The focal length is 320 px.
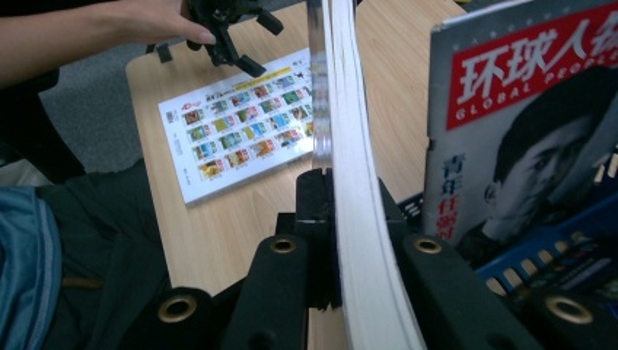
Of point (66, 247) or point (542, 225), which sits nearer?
point (542, 225)

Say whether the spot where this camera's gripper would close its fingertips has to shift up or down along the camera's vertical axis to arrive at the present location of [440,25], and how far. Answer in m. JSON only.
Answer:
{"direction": "up", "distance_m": 0.080}

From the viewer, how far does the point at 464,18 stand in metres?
0.154

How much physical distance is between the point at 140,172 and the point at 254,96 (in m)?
0.228

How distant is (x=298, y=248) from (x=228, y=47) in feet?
1.365

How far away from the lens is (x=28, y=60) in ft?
1.343

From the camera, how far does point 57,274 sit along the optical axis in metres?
0.390

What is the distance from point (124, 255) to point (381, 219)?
0.479 meters

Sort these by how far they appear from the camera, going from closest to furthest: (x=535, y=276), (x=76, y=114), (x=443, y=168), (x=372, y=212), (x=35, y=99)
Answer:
1. (x=372, y=212)
2. (x=443, y=168)
3. (x=535, y=276)
4. (x=35, y=99)
5. (x=76, y=114)

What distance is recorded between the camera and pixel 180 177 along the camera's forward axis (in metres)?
0.418

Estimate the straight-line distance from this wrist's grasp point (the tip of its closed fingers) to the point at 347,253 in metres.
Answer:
0.054

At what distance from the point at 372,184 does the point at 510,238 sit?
1.058 ft

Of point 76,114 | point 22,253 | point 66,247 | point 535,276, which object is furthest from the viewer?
point 76,114

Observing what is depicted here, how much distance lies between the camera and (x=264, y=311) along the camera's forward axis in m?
0.052

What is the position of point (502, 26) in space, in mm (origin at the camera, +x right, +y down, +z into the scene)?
(100, -76, 162)

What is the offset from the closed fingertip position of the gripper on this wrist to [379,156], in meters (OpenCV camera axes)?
(0.088, -0.031, 0.317)

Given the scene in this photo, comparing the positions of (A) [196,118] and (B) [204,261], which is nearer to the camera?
(B) [204,261]

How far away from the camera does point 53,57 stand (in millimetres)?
424

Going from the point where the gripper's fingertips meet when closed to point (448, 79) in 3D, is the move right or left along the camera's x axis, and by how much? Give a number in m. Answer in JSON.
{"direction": "right", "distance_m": 0.067}

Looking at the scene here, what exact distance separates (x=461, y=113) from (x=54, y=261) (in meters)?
0.483

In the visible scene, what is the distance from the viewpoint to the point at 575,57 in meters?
0.194

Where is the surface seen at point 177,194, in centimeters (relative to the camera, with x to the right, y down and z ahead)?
(-17.5, 2.7, 42.1)

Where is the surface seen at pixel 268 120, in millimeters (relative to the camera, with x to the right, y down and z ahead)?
(-56, -77, 451)

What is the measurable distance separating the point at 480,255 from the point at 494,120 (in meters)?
0.168

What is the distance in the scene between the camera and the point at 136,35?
0.434 meters

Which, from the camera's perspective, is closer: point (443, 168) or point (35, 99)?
point (443, 168)

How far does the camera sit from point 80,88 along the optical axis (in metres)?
1.420
